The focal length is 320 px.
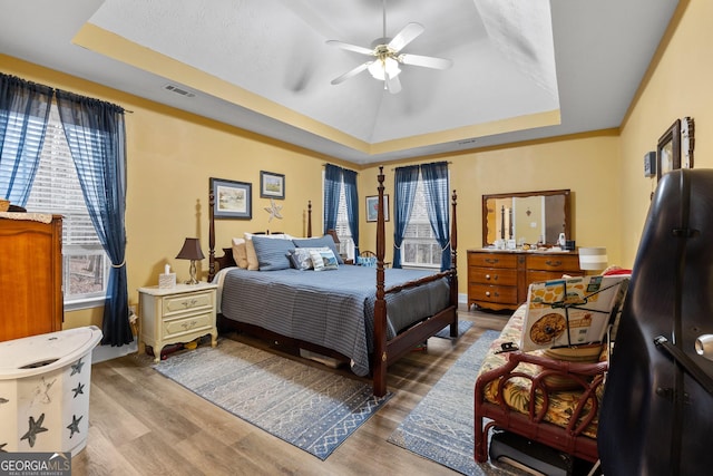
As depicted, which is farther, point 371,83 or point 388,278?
point 371,83

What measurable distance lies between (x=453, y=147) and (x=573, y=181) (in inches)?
67.1

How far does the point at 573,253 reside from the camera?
409 cm

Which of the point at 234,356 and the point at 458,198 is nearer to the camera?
the point at 234,356

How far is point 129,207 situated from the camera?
3.19 meters

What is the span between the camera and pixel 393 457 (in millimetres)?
1762

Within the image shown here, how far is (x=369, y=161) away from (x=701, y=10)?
4704 mm

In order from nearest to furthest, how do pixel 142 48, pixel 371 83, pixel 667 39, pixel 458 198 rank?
pixel 667 39 < pixel 142 48 < pixel 371 83 < pixel 458 198

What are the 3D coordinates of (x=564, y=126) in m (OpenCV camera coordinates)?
(2.62, -1.41, 4.07)

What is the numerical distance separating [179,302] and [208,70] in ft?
7.52

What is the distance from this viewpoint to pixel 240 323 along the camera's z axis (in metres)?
3.43

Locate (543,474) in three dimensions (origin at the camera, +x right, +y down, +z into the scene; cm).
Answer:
(91, 115, 157)

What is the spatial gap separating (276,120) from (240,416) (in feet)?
10.5

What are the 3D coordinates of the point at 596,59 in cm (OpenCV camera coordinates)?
(181, -134, 243)

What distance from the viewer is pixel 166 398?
7.70 feet

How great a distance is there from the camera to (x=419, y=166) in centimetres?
559

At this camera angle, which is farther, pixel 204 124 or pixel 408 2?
pixel 204 124

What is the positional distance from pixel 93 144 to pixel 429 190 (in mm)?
4462

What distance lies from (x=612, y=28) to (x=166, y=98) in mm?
3812

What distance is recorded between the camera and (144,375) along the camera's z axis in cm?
271

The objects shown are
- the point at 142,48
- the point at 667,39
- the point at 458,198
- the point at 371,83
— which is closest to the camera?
the point at 667,39

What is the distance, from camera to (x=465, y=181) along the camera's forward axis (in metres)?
5.23

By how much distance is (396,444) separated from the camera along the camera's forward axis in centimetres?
186
